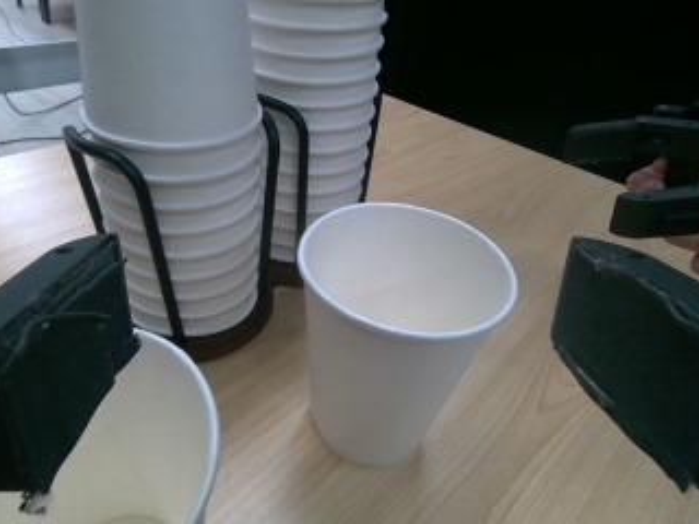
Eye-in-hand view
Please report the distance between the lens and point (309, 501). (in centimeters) Around 22.1 centimeters
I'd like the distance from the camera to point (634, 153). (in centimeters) Around 31.5 centimeters
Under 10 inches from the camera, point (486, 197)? No
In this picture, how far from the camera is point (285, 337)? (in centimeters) Around 30.0 centimeters
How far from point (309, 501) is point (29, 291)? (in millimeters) Around 189 millimeters
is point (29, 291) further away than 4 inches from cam No
